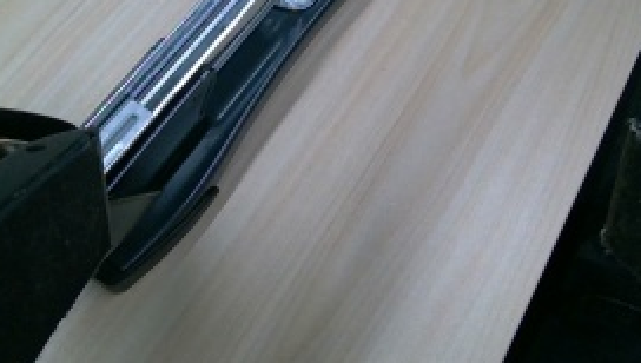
How much farther away does the spot at pixel [543, 29] sit than the spot at pixel [279, 345] in millimeters? Roughly is fine. Just the number. -> 50
How much distance separates the camera from the spot at pixel [258, 36] in millimeters? Roughly is fine. Just the number. -> 202
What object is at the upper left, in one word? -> stapler
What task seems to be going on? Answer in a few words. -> handling an open stapler
How far back from the lens is the spot at pixel [543, 319] in millimeters? Roughly is fine. Just the number. -> 235
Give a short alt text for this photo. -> open black stapler on wood-grain table
For this image, is the stapler near [236, 41] less than 340 millimeters away from the camera? -> yes
